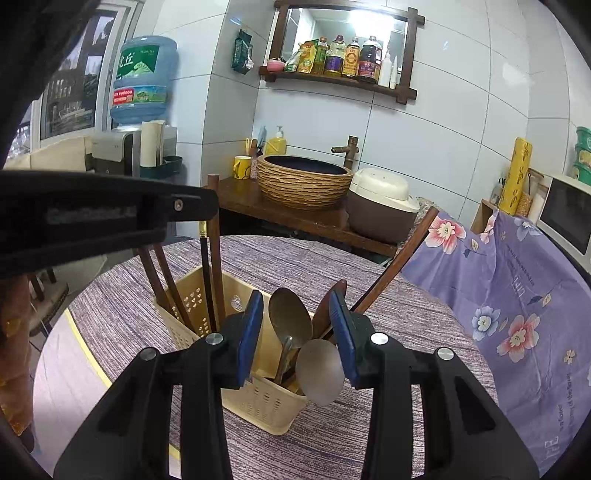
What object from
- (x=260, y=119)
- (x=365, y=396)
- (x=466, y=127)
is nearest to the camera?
(x=365, y=396)

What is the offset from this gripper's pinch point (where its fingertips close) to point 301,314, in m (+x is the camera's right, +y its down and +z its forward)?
(0.002, 0.013, 0.012)

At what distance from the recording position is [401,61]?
74.2 centimetres

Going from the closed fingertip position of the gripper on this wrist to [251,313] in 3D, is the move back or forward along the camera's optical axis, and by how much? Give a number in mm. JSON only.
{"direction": "back", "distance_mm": 26}

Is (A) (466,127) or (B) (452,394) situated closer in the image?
(B) (452,394)

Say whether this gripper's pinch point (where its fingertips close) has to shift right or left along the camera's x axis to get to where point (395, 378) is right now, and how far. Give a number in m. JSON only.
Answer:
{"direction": "right", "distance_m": 0.030}

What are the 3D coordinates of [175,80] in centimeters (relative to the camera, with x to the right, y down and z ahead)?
(-52.8, -69.0, 70.8)

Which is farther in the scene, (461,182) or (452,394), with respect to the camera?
(461,182)

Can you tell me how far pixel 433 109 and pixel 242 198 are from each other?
3.166 ft

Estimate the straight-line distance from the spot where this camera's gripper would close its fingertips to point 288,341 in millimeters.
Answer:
45

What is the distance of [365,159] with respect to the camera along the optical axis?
101.8 cm

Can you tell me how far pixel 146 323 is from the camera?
282mm

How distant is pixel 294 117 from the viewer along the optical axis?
1.03 m

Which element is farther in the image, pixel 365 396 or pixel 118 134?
pixel 118 134

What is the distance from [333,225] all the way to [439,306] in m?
0.41

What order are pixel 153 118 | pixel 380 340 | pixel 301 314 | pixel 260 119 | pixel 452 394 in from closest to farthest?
1. pixel 452 394
2. pixel 380 340
3. pixel 301 314
4. pixel 153 118
5. pixel 260 119

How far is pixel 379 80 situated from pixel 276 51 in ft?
1.81

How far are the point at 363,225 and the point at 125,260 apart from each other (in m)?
1.01

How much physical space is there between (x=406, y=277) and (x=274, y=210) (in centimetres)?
48.7

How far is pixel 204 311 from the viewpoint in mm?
213

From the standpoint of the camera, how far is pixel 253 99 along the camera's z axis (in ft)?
3.32

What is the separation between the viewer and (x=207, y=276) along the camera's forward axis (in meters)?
0.20

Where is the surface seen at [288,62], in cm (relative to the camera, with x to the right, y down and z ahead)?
(-3.5, -82.4, 83.5)

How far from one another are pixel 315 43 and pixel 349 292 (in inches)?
41.96

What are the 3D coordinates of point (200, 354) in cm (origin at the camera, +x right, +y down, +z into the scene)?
(-3.4, 4.2, 6.9)

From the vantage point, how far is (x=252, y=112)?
3.451ft

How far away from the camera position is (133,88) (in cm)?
54.5
